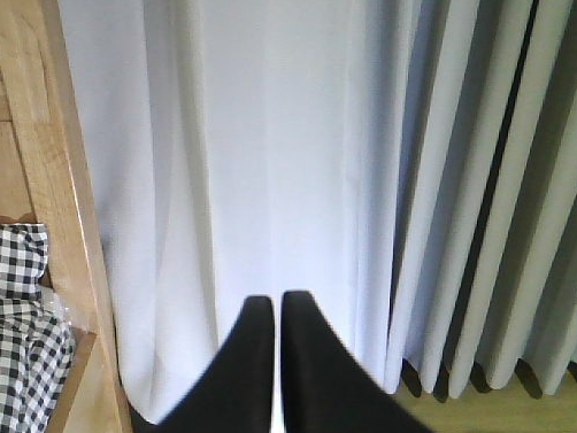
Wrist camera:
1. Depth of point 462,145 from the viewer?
101.0 cm
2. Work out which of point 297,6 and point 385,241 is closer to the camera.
point 297,6
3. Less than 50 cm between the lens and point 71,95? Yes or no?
no
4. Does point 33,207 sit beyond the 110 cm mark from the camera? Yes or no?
no
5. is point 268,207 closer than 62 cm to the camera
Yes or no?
no
